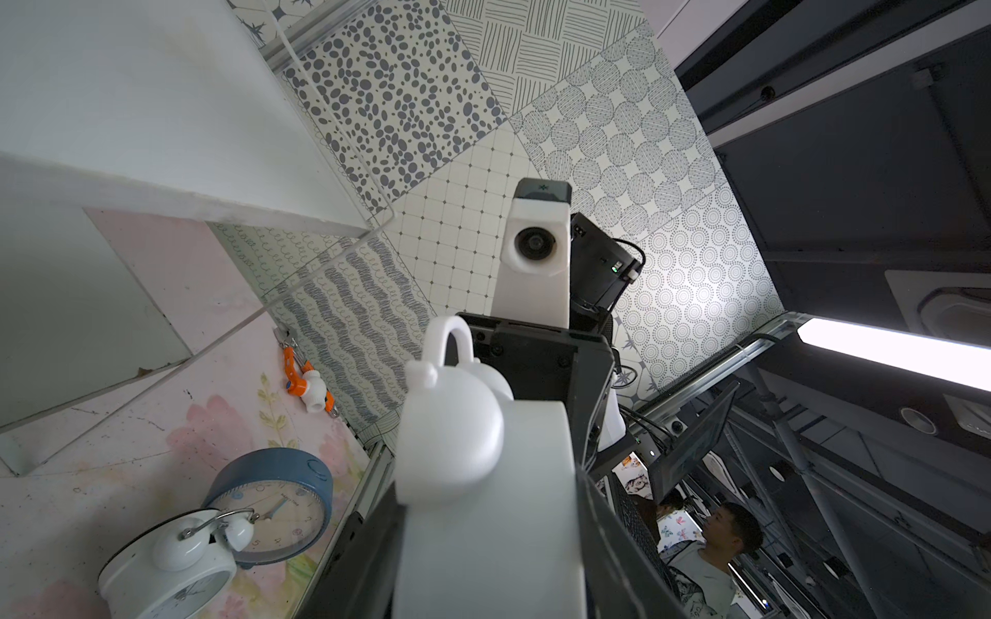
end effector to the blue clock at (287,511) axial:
17.9 cm
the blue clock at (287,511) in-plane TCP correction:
21.9 cm to the left, then 27.5 cm down
